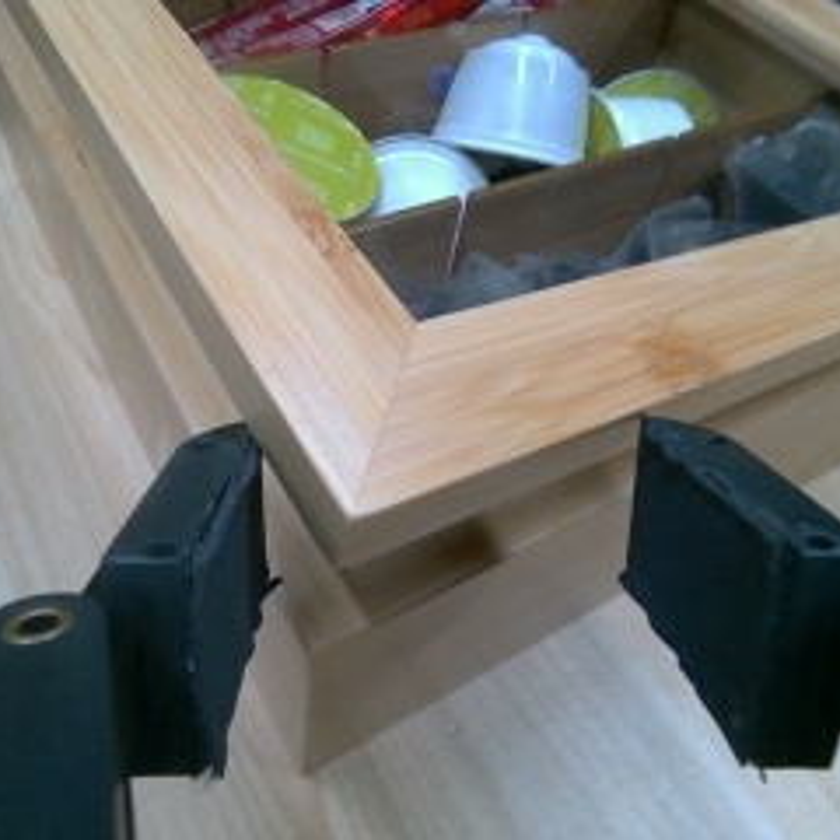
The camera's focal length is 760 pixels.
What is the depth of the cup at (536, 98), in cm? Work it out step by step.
Real size: about 3.9 cm
Endpoints: (452, 82), (585, 108)
Size in pixels = sqrt((585 - 452)^2 + (108 - 82)^2) = 136 px
Distance = focal length * real size / size in pixels = 760 * 3.9 / 136 = 21.8 cm
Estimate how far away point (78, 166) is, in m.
0.167
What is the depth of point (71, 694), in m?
0.056
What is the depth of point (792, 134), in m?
0.207
